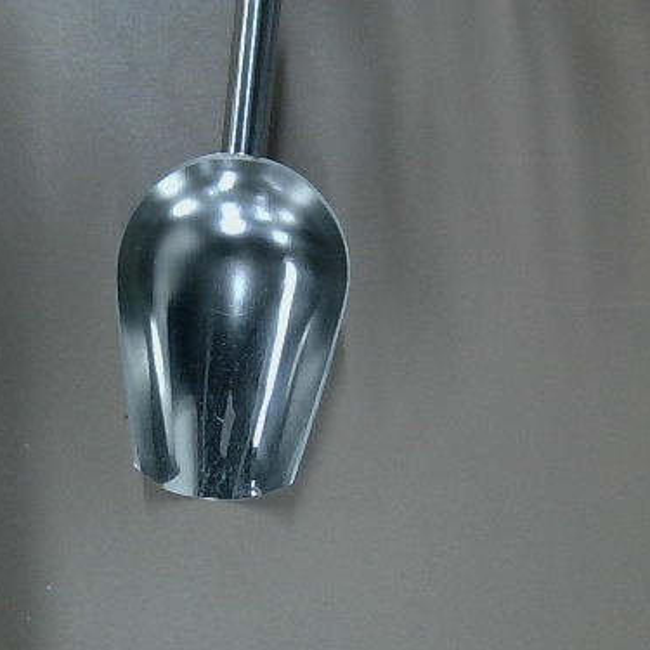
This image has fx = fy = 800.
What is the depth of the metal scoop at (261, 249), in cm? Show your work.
Physical size ≈ 9.2 cm
Opposite edges: (120, 249), (345, 249)
Size in pixels = 345 − 120 = 225 px
Distance = focal length × physical size ÷ size in pixels = 800 × 9.2 ÷ 225 = 32.7 cm
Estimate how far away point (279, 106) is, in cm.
37.3
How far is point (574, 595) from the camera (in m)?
0.379
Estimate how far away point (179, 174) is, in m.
0.323
